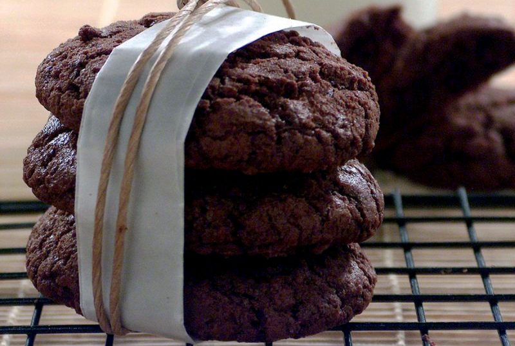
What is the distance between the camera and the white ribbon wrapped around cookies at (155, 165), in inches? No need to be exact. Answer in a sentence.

The white ribbon wrapped around cookies at (155, 165) lies at roughly 9 inches from the camera.

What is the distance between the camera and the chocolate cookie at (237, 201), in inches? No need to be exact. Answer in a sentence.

The chocolate cookie at (237, 201) lies at roughly 9 inches from the camera.

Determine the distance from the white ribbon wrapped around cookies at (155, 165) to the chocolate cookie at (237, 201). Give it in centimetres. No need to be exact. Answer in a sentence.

Taking depth into account, the white ribbon wrapped around cookies at (155, 165) and the chocolate cookie at (237, 201) are 2 centimetres apart.

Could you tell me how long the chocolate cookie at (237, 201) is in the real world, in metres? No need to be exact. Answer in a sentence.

The longest side of the chocolate cookie at (237, 201) is approximately 0.07 metres.

